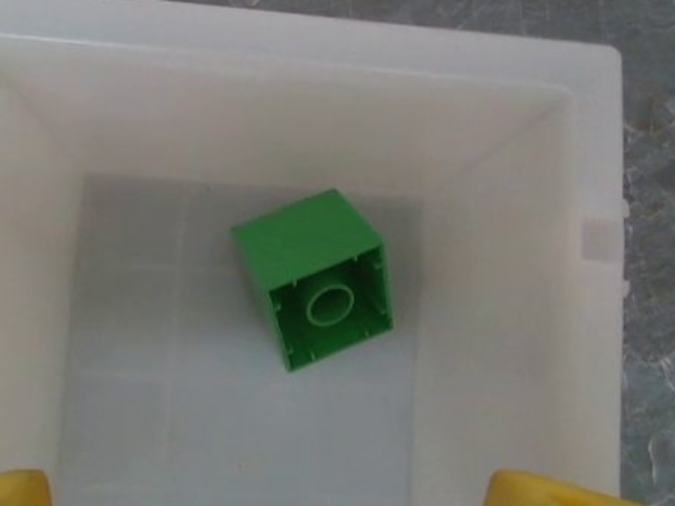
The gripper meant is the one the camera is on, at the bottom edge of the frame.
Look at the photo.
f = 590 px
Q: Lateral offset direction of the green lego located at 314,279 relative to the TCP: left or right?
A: Easy: right.
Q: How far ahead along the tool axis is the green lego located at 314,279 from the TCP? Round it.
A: About 0.06m.
